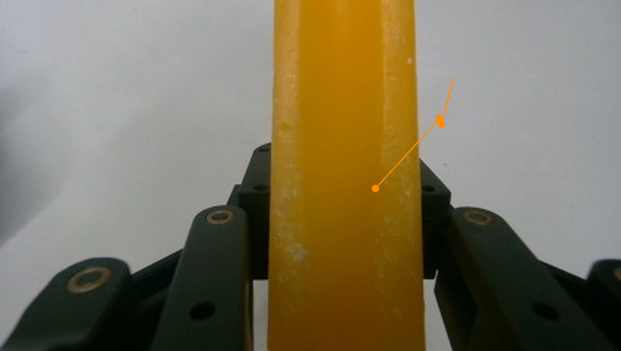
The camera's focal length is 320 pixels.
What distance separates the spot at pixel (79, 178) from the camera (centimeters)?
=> around 16.6 cm
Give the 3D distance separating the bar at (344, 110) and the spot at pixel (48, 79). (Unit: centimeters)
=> around 19.0 cm
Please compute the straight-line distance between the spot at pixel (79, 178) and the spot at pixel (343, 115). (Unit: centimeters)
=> around 16.1 cm
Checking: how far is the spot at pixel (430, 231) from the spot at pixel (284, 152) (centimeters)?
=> around 4.3 cm
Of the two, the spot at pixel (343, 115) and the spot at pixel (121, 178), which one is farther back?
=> the spot at pixel (121, 178)
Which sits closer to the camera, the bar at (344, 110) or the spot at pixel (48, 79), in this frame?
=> the bar at (344, 110)
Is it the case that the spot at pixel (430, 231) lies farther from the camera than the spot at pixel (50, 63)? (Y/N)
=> N
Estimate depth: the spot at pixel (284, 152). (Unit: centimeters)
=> around 7.4 cm
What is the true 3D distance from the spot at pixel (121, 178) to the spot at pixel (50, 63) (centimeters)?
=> around 8.1 cm
